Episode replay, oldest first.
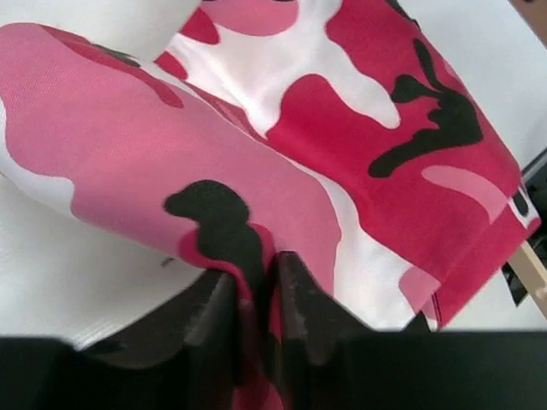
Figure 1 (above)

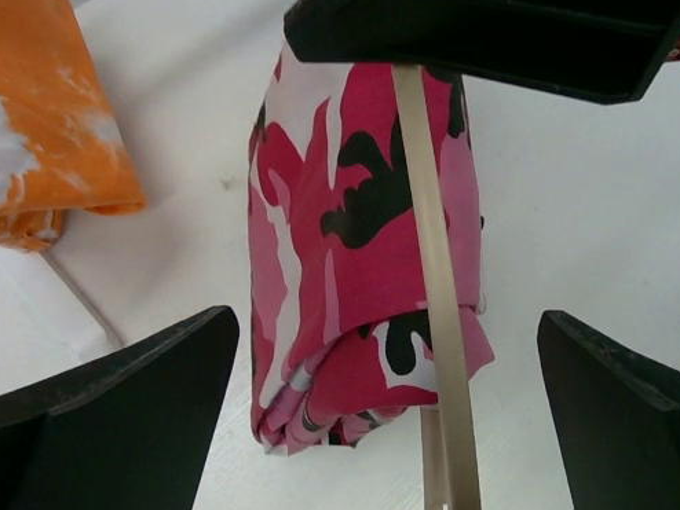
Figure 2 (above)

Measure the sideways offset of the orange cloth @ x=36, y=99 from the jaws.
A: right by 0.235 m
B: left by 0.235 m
B

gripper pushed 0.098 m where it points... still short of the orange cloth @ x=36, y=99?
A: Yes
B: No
A

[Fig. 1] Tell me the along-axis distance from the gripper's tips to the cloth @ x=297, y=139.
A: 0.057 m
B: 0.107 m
B

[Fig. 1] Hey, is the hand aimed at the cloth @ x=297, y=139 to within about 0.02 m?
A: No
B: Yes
A

